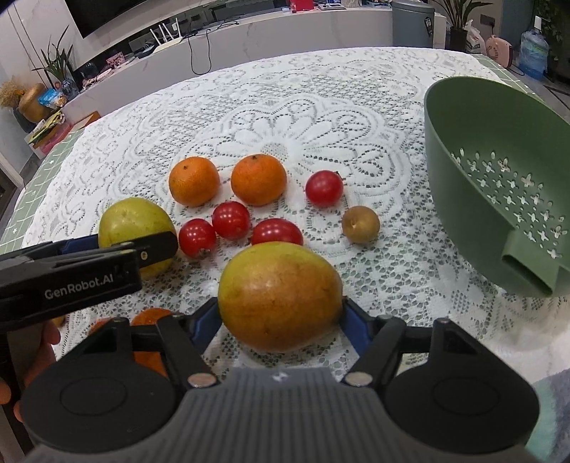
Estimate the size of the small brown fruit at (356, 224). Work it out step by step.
Real size: about 2.7 cm
Endpoints: (341, 224), (380, 224)
Apparent size = 380 - 341 = 39 px
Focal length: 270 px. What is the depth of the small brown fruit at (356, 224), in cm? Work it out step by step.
Distance from the camera = focal length * real size / apparent size = 270 * 2.7 / 39 = 18.7 cm
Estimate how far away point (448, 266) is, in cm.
16.2
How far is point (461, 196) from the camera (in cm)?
11.2
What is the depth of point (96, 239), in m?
0.184
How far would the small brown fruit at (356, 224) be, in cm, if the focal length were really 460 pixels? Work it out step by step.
Distance from the camera = focal length * real size / apparent size = 460 * 2.7 / 39 = 31.8 cm
